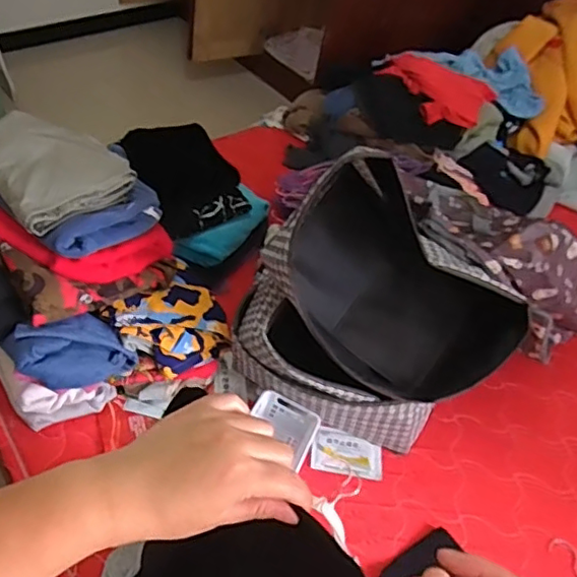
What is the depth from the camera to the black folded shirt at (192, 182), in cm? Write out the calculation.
Edges: (159, 126), (214, 226)
Actual span across the line of sight ≈ 27.2 cm
Span in pixels = √((214 − 159)² + (226 − 126)²) = 114 px
Focal length ≈ 600 px
Depth = focal length × actual span ÷ span in pixels = 600 × 27.2 ÷ 114 = 143.2 cm
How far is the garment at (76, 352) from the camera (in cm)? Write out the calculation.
Edges: (15, 369), (133, 351)
Actual span across the line of sight ≈ 23.5 cm
Span in pixels = √((133 − 15)² + (369 − 351)²) = 119 px
Depth = focal length × actual span ÷ span in pixels = 600 × 23.5 ÷ 119 = 118.5 cm
